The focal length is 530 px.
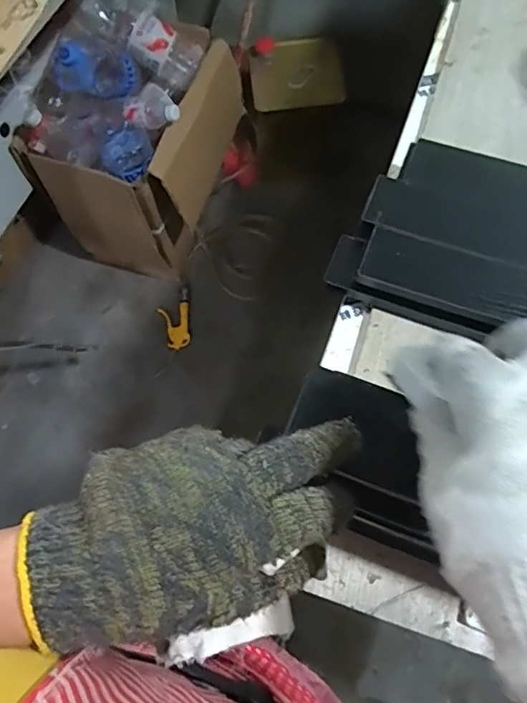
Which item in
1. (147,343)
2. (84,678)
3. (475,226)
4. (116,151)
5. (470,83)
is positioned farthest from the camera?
(147,343)

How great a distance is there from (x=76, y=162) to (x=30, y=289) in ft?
1.54

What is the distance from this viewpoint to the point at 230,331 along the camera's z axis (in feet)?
4.83

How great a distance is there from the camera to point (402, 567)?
1.319 ft

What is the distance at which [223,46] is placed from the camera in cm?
122.2

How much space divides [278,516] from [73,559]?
91 millimetres

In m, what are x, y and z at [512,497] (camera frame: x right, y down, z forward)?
(0.086, 0.050, 0.183)

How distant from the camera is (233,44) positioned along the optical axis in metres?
1.40

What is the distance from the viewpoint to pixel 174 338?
146.4cm

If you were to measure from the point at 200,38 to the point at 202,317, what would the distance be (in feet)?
2.29

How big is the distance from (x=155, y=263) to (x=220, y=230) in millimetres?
222

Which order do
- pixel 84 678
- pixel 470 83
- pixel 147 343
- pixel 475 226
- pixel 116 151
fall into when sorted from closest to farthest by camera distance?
pixel 84 678, pixel 475 226, pixel 470 83, pixel 116 151, pixel 147 343

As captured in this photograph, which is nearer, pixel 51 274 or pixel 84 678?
pixel 84 678

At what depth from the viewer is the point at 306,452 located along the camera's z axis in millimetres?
265

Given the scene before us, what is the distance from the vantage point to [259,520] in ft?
0.77

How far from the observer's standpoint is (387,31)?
133.5 centimetres

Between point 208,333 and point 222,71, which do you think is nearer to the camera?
point 222,71

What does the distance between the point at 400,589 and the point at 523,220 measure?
1.095 feet

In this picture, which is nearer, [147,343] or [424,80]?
[424,80]

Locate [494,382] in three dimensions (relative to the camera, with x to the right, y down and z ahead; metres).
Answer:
(0.090, 0.012, 0.205)

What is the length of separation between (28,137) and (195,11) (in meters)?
0.84

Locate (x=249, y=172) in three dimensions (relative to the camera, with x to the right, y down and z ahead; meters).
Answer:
(-0.041, -0.524, 1.547)

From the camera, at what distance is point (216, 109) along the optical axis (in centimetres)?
124.6
